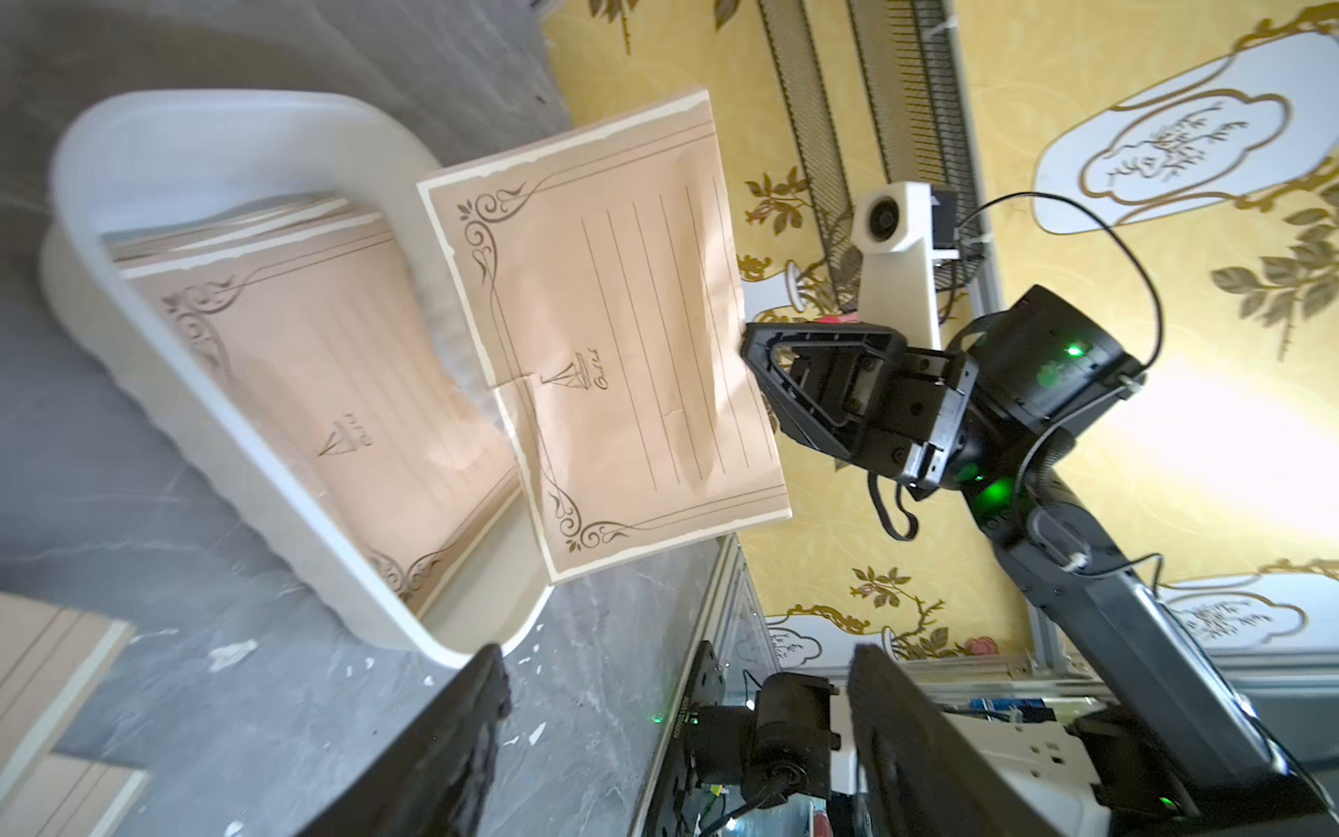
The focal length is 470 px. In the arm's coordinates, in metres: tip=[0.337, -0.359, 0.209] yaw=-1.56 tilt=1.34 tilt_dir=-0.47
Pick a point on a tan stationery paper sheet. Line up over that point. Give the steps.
Tan stationery paper sheet: pixel (583, 224)
Spot straight below the gripper: (183, 694)
Error right in the picture ≈ -0.003 m
Error up in the picture ≈ 0.151 m
Picture right, in the arm's axes = (cos(yaw), sin(yaw)) = (cos(-1.56), sin(-1.56)) = (0.011, -1.000)
Picture up, in the arm's axes = (-sin(yaw), cos(yaw)) = (1.000, 0.011)
Move = error right × picture right + error up × picture up = -0.003 × (0.011, -1.000) + 0.151 × (1.000, 0.011) = (0.151, 0.005) m
Goal = tip + move = (0.337, -0.359) + (0.151, 0.005) = (0.488, -0.354) m
Distance to move = √(0.151² + 0.005²) = 0.151 m
Lined up before the move (within 0.02 m)? 0.151 ≥ 0.02, so no
